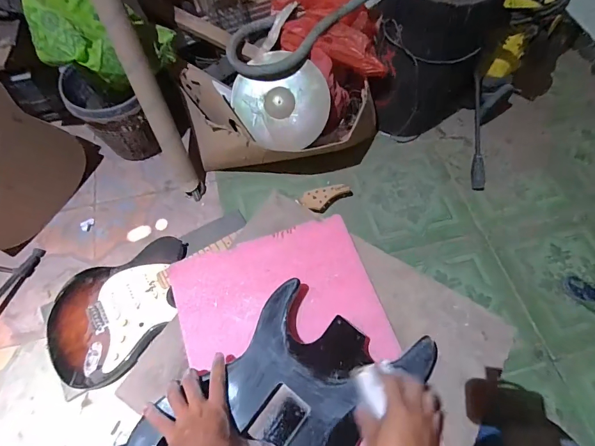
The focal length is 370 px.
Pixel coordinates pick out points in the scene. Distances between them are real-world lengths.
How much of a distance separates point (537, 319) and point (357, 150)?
758mm

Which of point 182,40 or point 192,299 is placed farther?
point 182,40

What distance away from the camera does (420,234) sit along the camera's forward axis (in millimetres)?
1145

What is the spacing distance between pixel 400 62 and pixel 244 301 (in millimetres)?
884

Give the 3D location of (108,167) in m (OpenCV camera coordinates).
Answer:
(-0.645, -0.189, 1.247)

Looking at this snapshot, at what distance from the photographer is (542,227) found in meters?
1.16

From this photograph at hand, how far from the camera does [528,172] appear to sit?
1245mm

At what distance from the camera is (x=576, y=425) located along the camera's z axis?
91.2cm

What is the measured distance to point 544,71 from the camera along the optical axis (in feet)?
4.51

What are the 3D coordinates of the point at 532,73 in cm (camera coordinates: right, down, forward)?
(86.7, -55.1, 134.7)

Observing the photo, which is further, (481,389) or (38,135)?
(38,135)

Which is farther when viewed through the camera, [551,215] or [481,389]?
[551,215]

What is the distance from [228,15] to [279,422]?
115.3 centimetres

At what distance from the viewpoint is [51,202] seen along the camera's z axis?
113.1 centimetres

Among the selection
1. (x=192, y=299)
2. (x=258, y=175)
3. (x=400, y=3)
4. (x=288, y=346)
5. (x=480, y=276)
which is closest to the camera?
(x=288, y=346)

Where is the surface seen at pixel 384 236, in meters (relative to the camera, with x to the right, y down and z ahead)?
(0.268, 0.041, 1.130)

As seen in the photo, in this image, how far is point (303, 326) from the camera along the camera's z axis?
61.7 cm

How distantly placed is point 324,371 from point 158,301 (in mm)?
613

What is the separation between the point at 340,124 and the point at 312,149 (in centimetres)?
15.1

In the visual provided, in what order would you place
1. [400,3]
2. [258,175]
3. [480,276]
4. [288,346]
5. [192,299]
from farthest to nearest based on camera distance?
[258,175]
[480,276]
[400,3]
[192,299]
[288,346]

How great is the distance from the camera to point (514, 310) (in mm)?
1053

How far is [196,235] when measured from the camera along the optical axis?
1.16 metres

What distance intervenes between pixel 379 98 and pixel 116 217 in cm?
96.2
